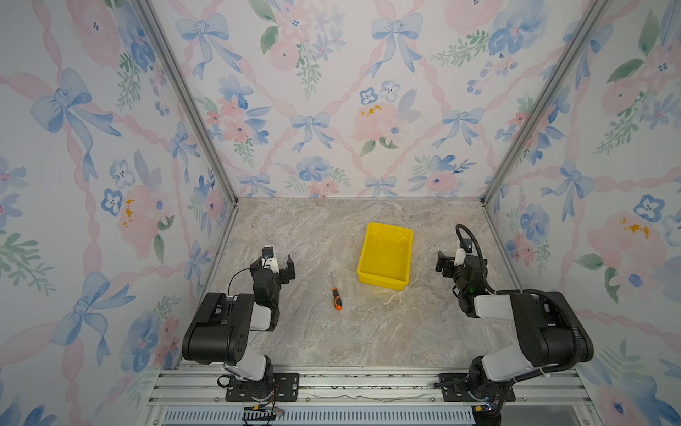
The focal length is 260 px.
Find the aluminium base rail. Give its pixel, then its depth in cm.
(329, 395), 74.8 cm
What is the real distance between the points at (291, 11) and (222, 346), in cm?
84.4
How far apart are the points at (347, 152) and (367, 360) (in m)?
0.759
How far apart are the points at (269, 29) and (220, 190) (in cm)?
66.7
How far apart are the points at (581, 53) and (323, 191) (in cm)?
97.1
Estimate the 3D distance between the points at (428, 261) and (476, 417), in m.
0.491
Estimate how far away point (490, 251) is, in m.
1.052
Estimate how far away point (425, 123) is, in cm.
97.9
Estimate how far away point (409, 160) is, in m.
1.107
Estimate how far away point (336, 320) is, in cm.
88.4
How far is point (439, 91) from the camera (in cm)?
88.8
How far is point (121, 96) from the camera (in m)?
0.631
